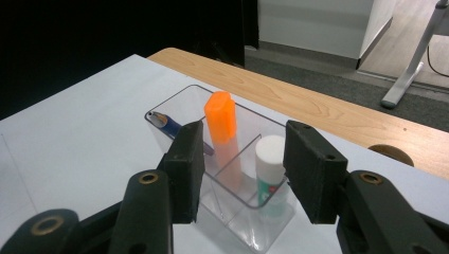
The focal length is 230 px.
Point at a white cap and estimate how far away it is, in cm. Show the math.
Pixel: (270, 170)
Edges: (270, 135), (270, 183)
Apparent size = 183 - 135 = 48 px
Physical size ≈ 3.1 cm
Distance = focal length · physical size / apparent size = 230 · 3.1 / 48 = 14.9 cm
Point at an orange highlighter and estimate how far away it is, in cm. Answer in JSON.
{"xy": [220, 105], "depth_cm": 17.1}
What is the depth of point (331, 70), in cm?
153.0
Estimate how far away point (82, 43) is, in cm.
90.7
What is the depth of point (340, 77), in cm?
147.0
